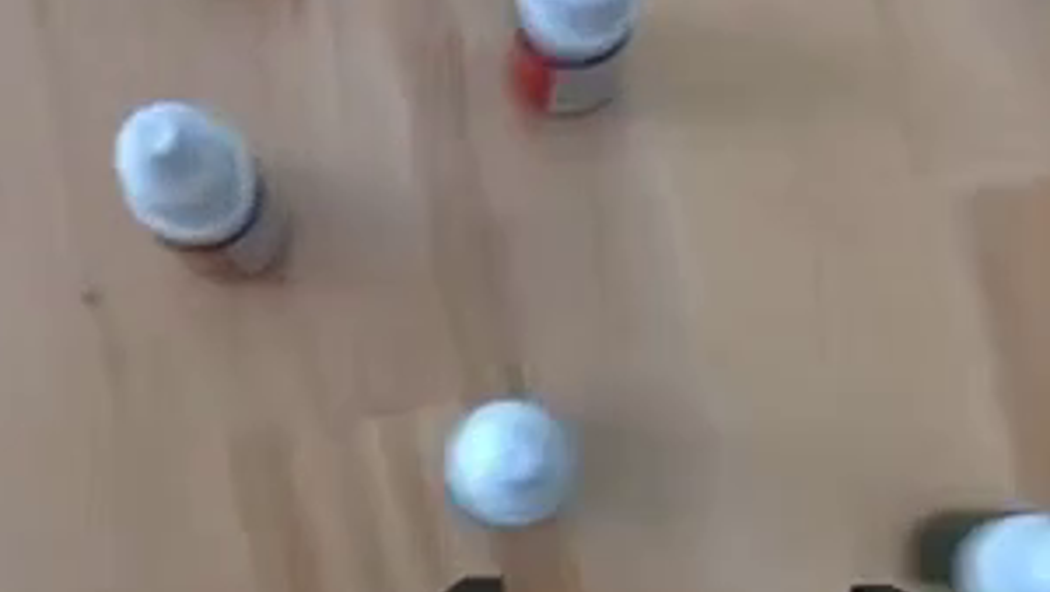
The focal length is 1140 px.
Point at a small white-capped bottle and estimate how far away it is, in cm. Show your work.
Location: (190, 183)
Edge pixels: (157, 238), (246, 149)
Size in the image = √((246 - 157)² + (238 - 149)²) = 126 px
Actual size ≈ 1.8 cm
Distance from the camera = focal length × actual size / size in the image = 1140 × 1.8 / 126 = 16.3 cm
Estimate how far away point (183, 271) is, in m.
0.189
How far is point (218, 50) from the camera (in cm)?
19.2
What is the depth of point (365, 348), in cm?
19.1
